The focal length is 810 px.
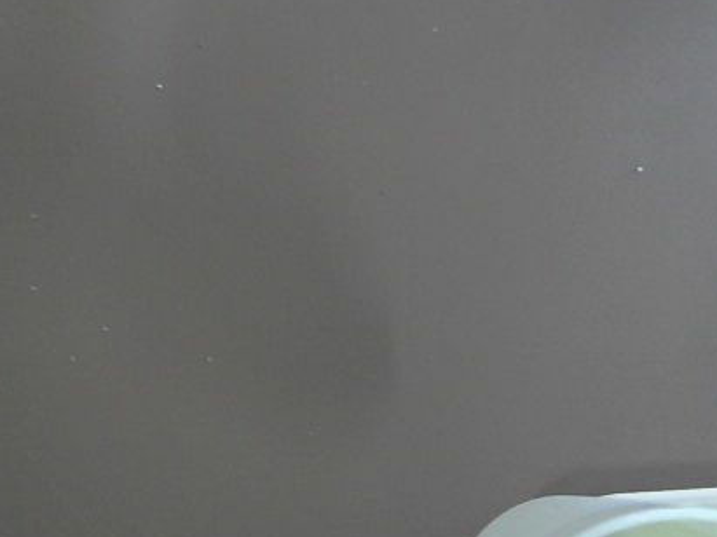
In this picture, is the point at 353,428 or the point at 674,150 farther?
the point at 674,150

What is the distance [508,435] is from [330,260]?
100 mm

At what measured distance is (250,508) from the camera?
31.5 cm

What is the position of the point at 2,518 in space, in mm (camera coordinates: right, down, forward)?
(-132, 93, 310)

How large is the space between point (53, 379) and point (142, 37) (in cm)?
14.2

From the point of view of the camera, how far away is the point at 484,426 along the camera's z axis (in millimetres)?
324

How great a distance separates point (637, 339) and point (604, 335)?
0.014 m

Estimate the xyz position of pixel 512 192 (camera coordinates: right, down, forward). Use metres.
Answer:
(0.064, -0.032, 0.337)

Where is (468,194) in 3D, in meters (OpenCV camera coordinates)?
(0.046, -0.031, 0.336)

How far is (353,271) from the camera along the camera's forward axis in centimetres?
33.0

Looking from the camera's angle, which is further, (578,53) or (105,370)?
(578,53)

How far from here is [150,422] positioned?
0.318m

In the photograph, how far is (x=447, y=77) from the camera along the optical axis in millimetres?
342

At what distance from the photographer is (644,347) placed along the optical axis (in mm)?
331

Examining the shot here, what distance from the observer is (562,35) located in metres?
0.348

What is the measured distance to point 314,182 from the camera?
1.094ft

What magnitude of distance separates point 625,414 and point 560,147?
0.115m

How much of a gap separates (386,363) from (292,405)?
1.59 inches

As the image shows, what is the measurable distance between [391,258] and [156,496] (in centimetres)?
12.9

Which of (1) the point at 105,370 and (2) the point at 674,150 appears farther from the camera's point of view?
(2) the point at 674,150

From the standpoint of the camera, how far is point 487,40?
346 mm
